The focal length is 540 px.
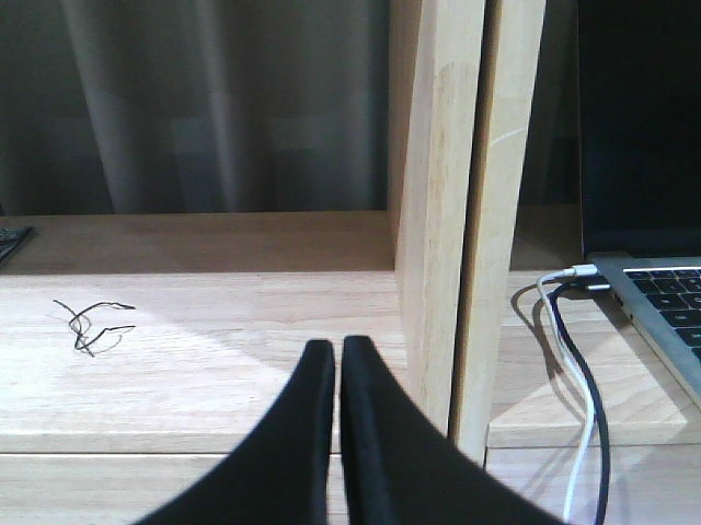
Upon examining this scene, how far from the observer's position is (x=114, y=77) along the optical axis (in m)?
0.580

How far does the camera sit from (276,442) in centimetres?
7.7

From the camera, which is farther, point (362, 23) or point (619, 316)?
point (362, 23)

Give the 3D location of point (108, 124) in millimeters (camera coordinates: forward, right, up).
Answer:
(601, -254, 128)

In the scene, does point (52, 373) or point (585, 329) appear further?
point (585, 329)

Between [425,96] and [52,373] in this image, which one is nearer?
[425,96]

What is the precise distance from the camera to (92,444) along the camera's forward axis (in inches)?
12.31

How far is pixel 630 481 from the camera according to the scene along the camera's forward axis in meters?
0.325

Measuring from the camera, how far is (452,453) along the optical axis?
7.3cm

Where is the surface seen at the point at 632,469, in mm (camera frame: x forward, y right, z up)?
(321, 172, -135)

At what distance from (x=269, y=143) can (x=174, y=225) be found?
0.146m

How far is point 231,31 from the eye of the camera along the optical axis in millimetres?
563

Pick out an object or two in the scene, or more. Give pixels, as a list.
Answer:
- thin wire scrap [80, 317]

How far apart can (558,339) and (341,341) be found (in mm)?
142

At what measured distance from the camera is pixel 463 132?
226mm

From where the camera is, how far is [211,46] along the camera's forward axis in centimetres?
56.6

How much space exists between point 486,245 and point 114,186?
502mm

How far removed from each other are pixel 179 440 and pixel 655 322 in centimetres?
31.3
